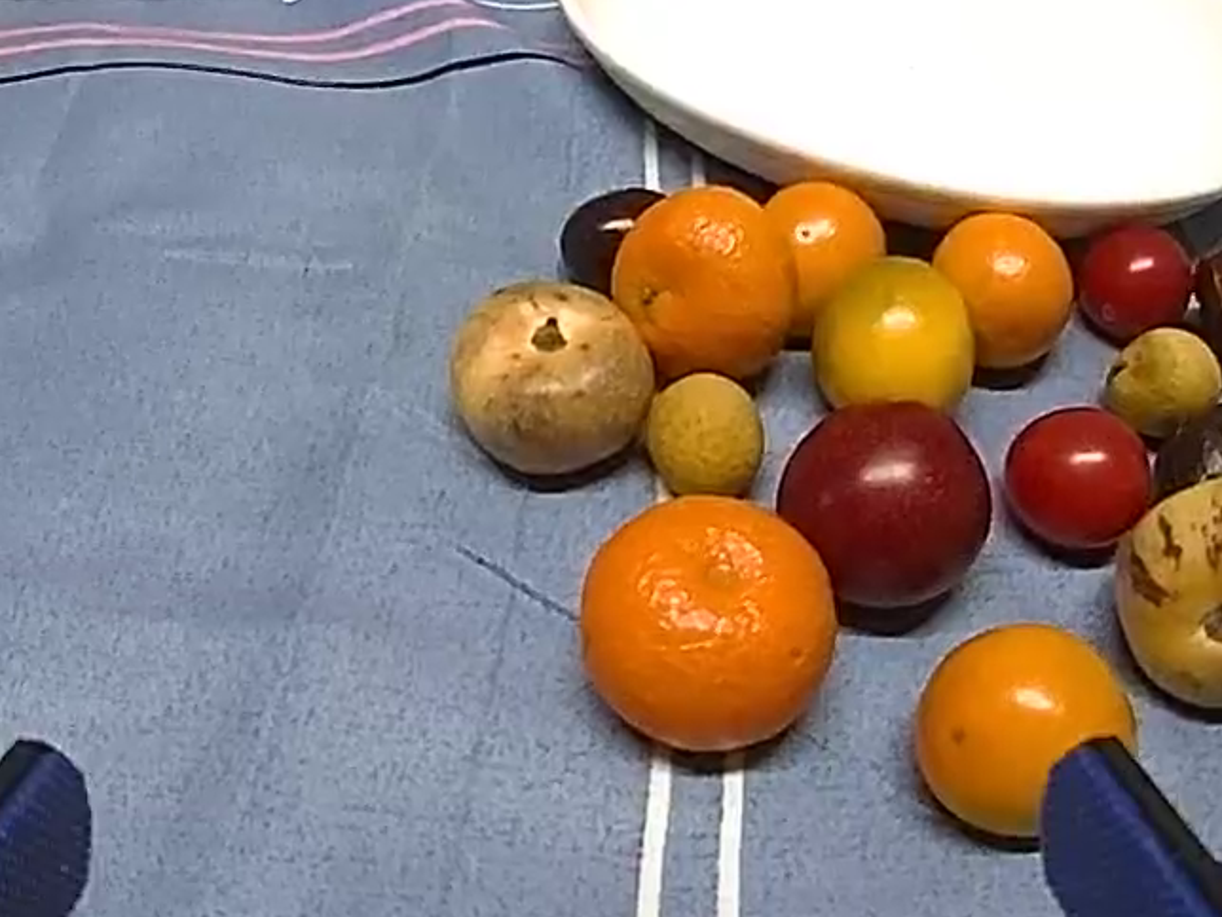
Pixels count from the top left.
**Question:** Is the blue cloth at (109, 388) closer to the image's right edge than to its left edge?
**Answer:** no

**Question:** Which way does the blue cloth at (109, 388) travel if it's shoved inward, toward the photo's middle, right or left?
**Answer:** right

